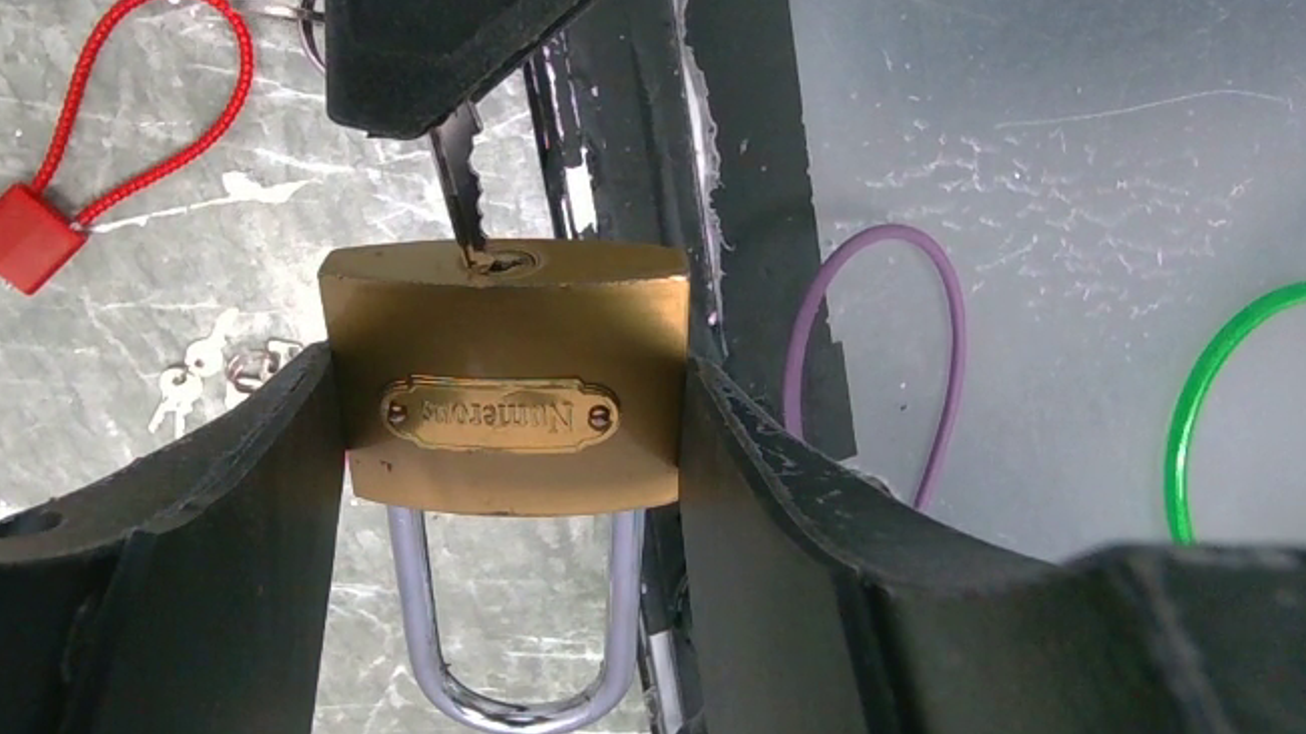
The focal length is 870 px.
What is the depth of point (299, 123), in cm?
36.5
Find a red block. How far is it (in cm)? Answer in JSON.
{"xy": [21, 235], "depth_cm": 33.1}
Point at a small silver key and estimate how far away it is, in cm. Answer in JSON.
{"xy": [181, 386], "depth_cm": 37.4}
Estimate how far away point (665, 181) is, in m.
0.404
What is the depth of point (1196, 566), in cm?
3.3
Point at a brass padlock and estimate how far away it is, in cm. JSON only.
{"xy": [510, 355], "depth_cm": 13.2}
